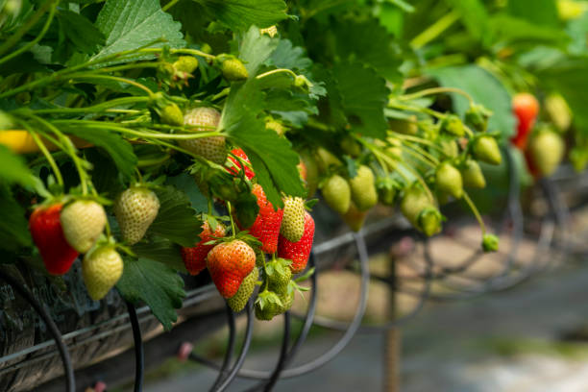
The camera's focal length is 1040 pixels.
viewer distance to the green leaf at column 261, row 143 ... 0.601 m
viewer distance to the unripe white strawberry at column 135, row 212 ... 0.594 m
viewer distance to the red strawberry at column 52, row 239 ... 0.564 m
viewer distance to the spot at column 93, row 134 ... 0.584 m
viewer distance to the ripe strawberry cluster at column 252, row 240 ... 0.659 m
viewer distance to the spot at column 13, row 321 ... 0.673 m
